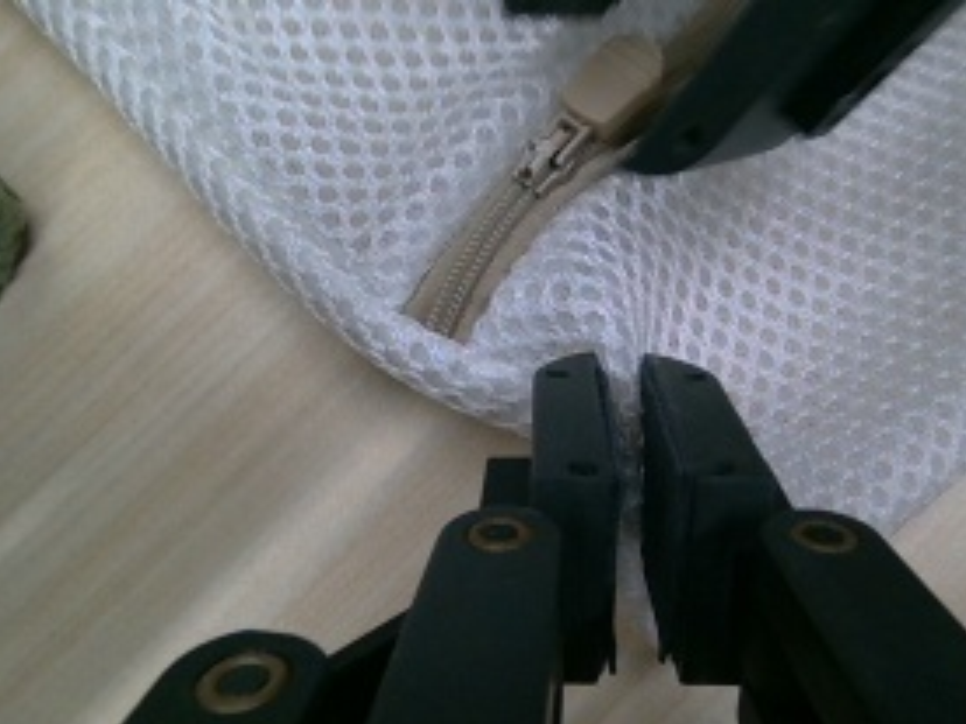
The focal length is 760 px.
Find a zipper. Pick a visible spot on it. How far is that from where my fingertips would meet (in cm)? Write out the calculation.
Where the fingertips would meet: at (638, 433), depth ≈ 11.2 cm
Zipper: at (617, 89), depth ≈ 10.2 cm
Ahead = object depth - fingertip depth = 10.2 - 11.2 = -1.0 cm
Right of the fingertips ≈ -0.4 cm
Down from the fingertips ≈ -4.6 cm
Straight-line distance = √(ahead² + right² + down²) = √((-1.0)² + (-0.4)² + (-4.6)²) = 4.7 cm
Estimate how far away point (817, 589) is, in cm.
5.8
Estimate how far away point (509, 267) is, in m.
0.102
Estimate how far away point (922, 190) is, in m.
0.115
